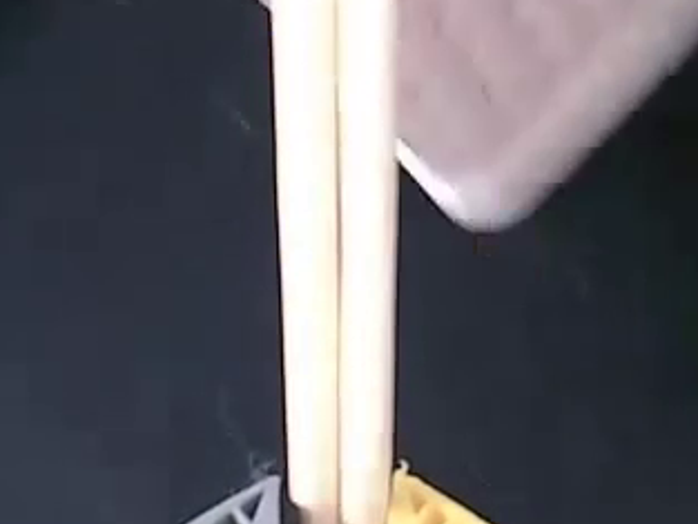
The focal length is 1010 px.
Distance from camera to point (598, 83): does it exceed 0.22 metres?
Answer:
Yes.
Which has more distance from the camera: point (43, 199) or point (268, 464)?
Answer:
Point (43, 199).
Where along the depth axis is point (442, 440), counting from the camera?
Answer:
0.289 metres.
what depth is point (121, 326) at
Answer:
0.366 metres.
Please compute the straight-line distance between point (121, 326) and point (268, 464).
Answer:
0.087 metres.
